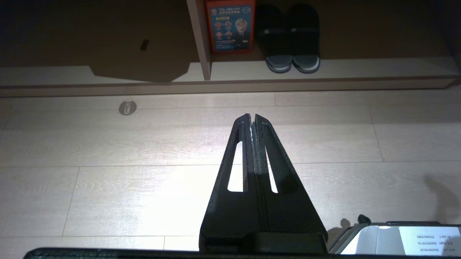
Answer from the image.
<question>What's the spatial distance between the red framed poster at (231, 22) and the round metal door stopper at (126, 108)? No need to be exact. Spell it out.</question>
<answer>Seventeen inches</answer>
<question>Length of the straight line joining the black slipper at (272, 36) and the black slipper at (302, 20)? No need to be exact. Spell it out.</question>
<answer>Five inches</answer>
